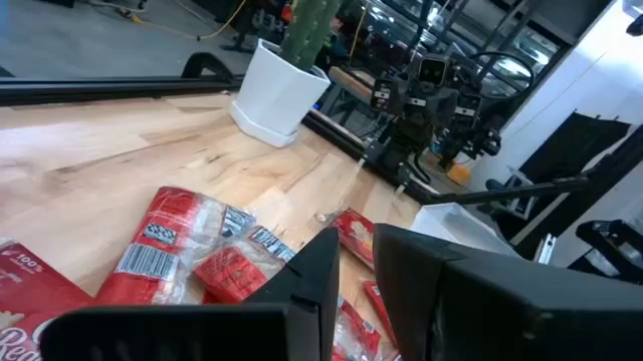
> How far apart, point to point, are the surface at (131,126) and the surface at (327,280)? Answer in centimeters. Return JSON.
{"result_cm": 40.3}
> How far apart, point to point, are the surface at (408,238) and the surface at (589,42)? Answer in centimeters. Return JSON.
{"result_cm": 421.7}
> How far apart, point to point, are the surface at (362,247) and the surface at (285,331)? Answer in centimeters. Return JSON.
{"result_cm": 39.7}
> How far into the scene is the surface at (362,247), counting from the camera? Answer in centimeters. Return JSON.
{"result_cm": 42.3}
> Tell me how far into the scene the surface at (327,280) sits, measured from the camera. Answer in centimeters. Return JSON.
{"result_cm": 6.6}
